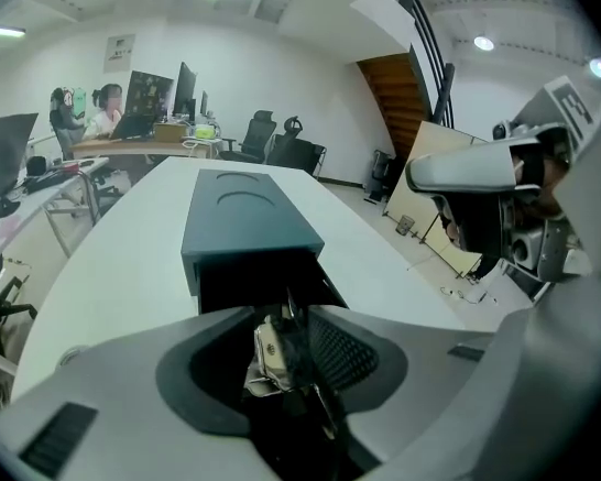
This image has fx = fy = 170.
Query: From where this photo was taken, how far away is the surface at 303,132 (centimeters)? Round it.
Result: 310 centimeters
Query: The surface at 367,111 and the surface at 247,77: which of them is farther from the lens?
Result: The surface at 367,111
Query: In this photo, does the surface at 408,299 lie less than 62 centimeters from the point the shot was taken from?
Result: Yes
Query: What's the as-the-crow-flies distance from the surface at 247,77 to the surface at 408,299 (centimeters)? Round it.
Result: 359 centimeters
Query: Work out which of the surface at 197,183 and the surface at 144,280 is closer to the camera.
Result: The surface at 144,280
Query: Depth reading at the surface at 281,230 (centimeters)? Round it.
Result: 19 centimeters
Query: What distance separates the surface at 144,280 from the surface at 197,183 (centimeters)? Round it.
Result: 17 centimeters
